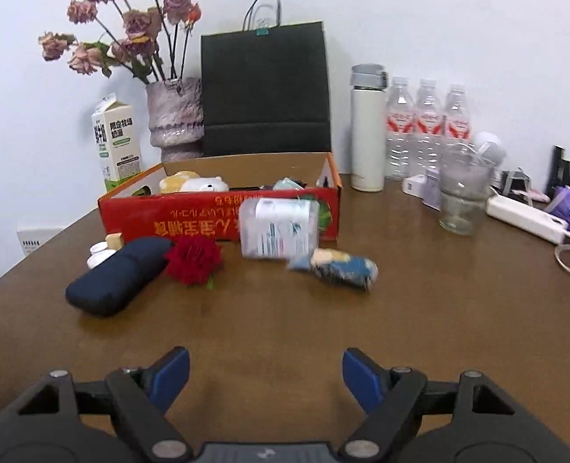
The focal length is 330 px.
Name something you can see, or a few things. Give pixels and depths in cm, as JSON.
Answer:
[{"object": "counter", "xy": [420, 310], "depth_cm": 27.3}]

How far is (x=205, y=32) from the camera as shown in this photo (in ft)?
2.109

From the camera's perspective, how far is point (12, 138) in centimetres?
84.6

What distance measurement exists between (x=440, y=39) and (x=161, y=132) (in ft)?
2.059

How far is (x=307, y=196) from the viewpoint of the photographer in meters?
0.371

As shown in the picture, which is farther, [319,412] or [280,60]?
[280,60]

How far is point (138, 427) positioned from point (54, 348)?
0.851ft

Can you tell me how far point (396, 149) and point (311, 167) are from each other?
0.643ft

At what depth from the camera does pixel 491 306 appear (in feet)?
0.885

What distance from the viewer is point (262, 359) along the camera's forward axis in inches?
8.98

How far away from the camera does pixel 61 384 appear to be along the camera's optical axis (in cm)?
6.7

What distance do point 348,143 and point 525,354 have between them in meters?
0.579

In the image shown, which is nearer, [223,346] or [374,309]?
[223,346]

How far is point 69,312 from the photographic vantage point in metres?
0.284

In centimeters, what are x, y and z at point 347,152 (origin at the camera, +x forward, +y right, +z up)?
(71.1, 13.9, 17.8)

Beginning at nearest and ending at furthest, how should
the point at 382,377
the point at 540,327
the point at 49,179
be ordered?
the point at 382,377, the point at 540,327, the point at 49,179

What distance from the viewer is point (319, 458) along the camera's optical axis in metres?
0.049

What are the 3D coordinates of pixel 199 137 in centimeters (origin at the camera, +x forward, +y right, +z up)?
(65.8, -17.7, 20.2)
